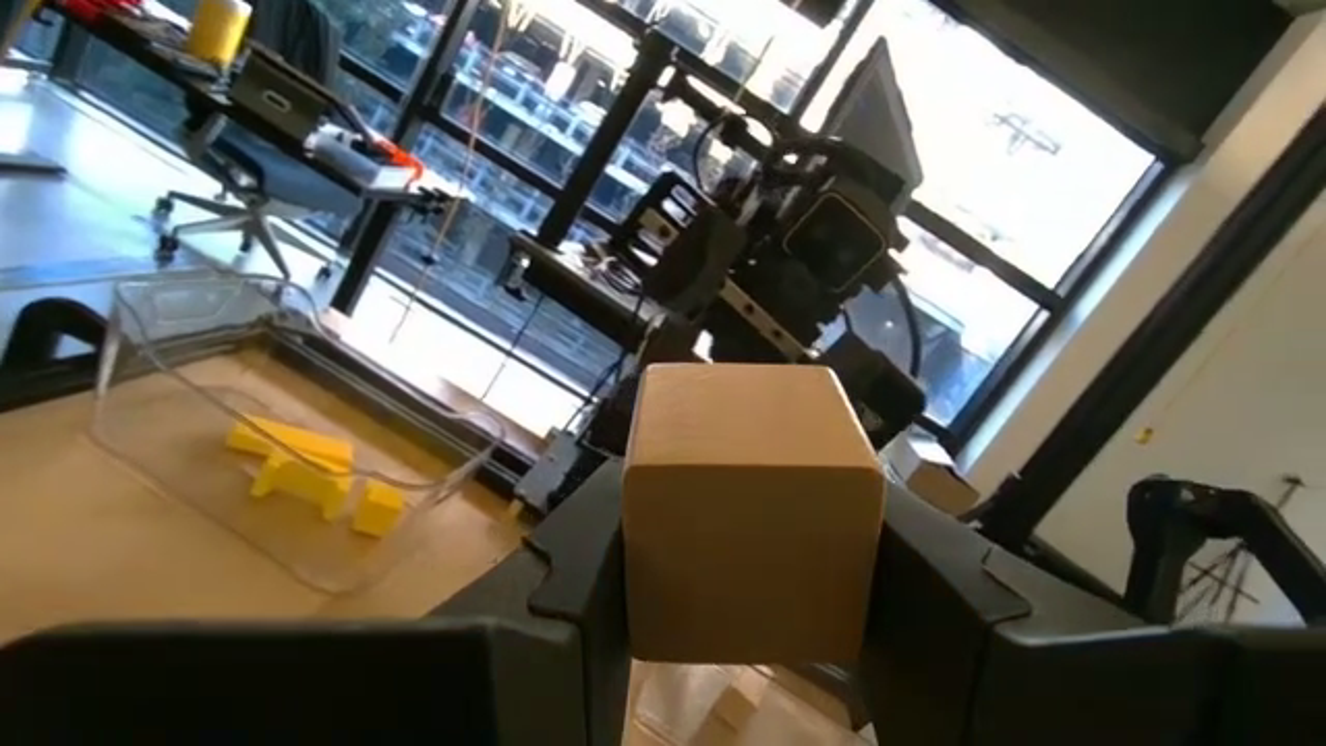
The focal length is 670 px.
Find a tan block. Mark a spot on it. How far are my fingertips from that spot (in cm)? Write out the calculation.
Where the fingertips would meet: at (731, 496), depth ≈ 11.0 cm
Tan block: at (746, 510), depth ≈ 8.0 cm
Ahead = object depth − fingertip depth = 8.0 − 11.0 = -3.0 cm
Right of the fingertips ≈ -0.1 cm
Down from the fingertips ≈ -0.3 cm
Distance = √(ahead² + right² + down²) = √((-3.0)² + (-0.1)² + (-0.3)²) = 3.0 cm
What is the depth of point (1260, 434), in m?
2.88
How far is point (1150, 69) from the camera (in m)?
2.92
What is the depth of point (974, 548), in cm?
7.3
